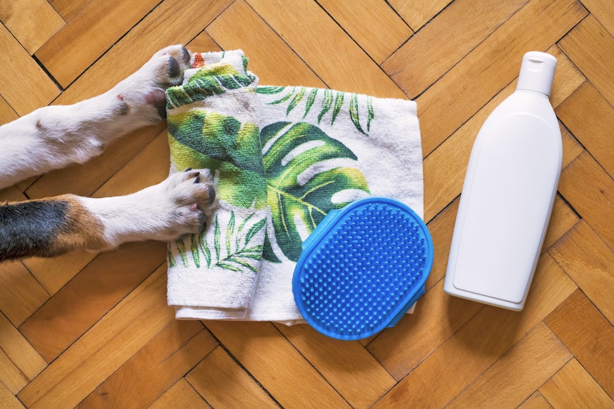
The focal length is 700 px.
<question>What is the distance between the camera and the shampoo bottle located at (508, 193)?</question>
<answer>Around 566 millimeters</answer>
<question>What is the true 3D distance from the oval grooming brush located at (362, 268) to the shampoo bottle located at (508, 193)?</question>
<answer>Around 133 millimeters</answer>
<question>What's the z-distance of the point at (435, 318) from the camera?</question>
<answer>Around 608 millimeters</answer>
<question>Find the distance between the oval grooming brush located at (362, 268) and the camera.</question>
<answer>Around 574 millimeters</answer>
<question>What depth would a depth sensor at the camera report for the towel located at (300, 175)?</question>
<answer>Around 592 millimeters</answer>
<question>Given 500 millimeters, is the point at (71, 19) nearer the camera than that? True or false?</question>
<answer>False</answer>
<question>Looking at this photo, what's the depth of the white bottle cap located at (536, 72)?</question>
<answer>Around 570 millimeters</answer>
<question>Give me the range from the camera to the point at (492, 330).</question>
<answer>Around 607 millimeters</answer>
